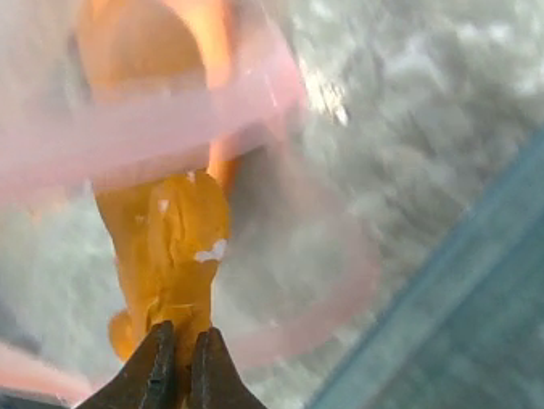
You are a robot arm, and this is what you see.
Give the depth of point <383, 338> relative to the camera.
Looks like 27.2 cm.
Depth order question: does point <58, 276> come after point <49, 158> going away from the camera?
Yes
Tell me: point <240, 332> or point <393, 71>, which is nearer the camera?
Point <393, 71> is nearer the lens.
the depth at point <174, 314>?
About 13.9 cm.
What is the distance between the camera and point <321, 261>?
That's 28.4 cm.
